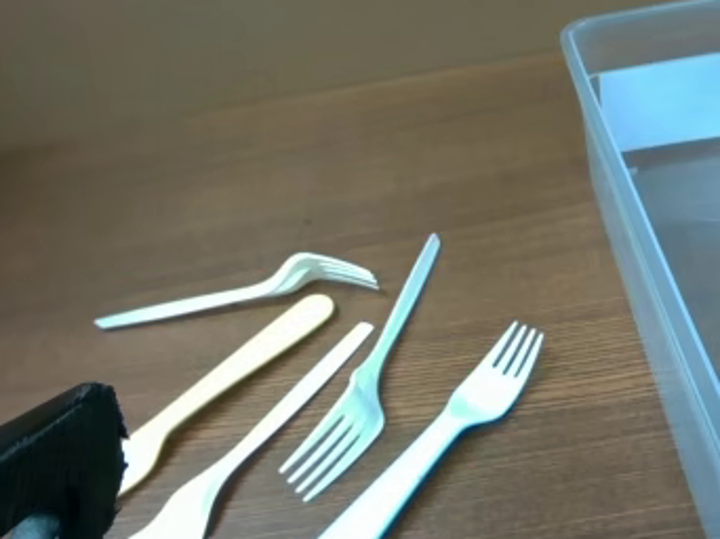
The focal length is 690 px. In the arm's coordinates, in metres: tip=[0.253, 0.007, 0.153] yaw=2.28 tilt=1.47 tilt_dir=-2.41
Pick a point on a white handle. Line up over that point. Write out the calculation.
White handle: at (304, 318)
Spot straight below the gripper: below the image
Offset right in the image ≈ -0.109 m
Offset up in the image ≈ 0.205 m
Image right, in the arm's axes = (cos(yaw), sin(yaw)) = (cos(2.28), sin(2.28)) = (-0.651, 0.759)
Image up, in the arm's axes = (-sin(yaw), cos(yaw)) = (-0.759, -0.651)
Move = offset right · image right + offset up · image up = -0.109 · (-0.651, 0.759) + 0.205 · (-0.759, -0.651) = (-0.085, -0.216) m
Target = tip + move = (0.253, 0.007) + (-0.085, -0.216) = (0.168, -0.209) m
Length of the move = √((-0.085)² + (-0.216)²) = 0.232 m
Already lined up (within 0.02 m)? 0.232 ≥ 0.02, so no
